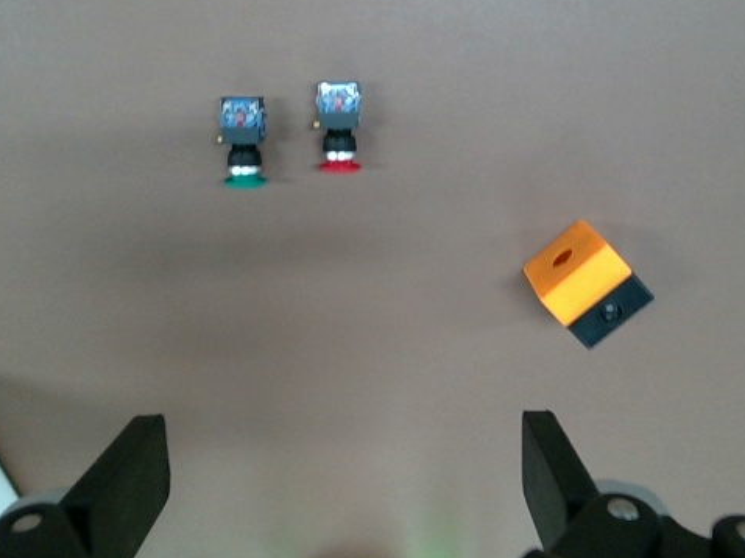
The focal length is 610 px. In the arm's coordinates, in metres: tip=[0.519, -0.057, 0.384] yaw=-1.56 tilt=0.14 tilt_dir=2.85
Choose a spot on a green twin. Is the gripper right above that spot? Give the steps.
Green twin: pixel (243, 139)
Where the gripper would land: (386, 162)
Error right in the image ~ -0.120 m
Error up in the image ~ 0.026 m
Image right, in the arm's axes = (cos(yaw), sin(yaw)) = (cos(-1.56), sin(-1.56)) = (0.011, -1.000)
Image up, in the arm's axes = (-sin(yaw), cos(yaw)) = (1.000, 0.011)
Move = error right * image right + error up * image up = -0.120 * (0.011, -1.000) + 0.026 * (1.000, 0.011) = (0.025, 0.120) m
New position = tip + move = (0.519, -0.057) + (0.025, 0.120) = (0.544, 0.063) m
Distance to move = sqrt(0.025**2 + 0.120**2) = 0.123 m
Lined up (within 0.02 m)? 0.123 >= 0.02, so no
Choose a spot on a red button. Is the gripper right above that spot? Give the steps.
Red button: pixel (338, 125)
Where the gripper would land: (386, 162)
Error right in the image ~ -0.039 m
Error up in the image ~ 0.037 m
Image right, in the arm's axes = (cos(yaw), sin(yaw)) = (cos(-1.56), sin(-1.56)) = (0.011, -1.000)
Image up, in the arm's axes = (-sin(yaw), cos(yaw)) = (1.000, 0.011)
Move = error right * image right + error up * image up = -0.039 * (0.011, -1.000) + 0.037 * (1.000, 0.011) = (0.037, 0.039) m
New position = tip + move = (0.519, -0.057) + (0.037, 0.039) = (0.556, -0.018) m
Distance to move = sqrt(0.037**2 + 0.039**2) = 0.054 m
Lined up (within 0.02 m)? 0.054 >= 0.02, so no
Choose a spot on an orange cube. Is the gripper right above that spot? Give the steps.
Orange cube: pixel (585, 282)
Where the gripper would land: (386, 162)
Error right in the image ~ 0.163 m
Error up in the image ~ -0.088 m
Image right, in the arm's axes = (cos(yaw), sin(yaw)) = (cos(-1.56), sin(-1.56)) = (0.011, -1.000)
Image up, in the arm's axes = (-sin(yaw), cos(yaw)) = (1.000, 0.011)
Move = error right * image right + error up * image up = 0.163 * (0.011, -1.000) + (-0.088) * (1.000, 0.011) = (-0.086, -0.164) m
New position = tip + move = (0.519, -0.057) + (-0.086, -0.164) = (0.433, -0.221) m
Distance to move = sqrt((-0.086)**2 + (-0.164)**2) = 0.185 m
Lined up (within 0.02 m)? 0.185 >= 0.02, so no
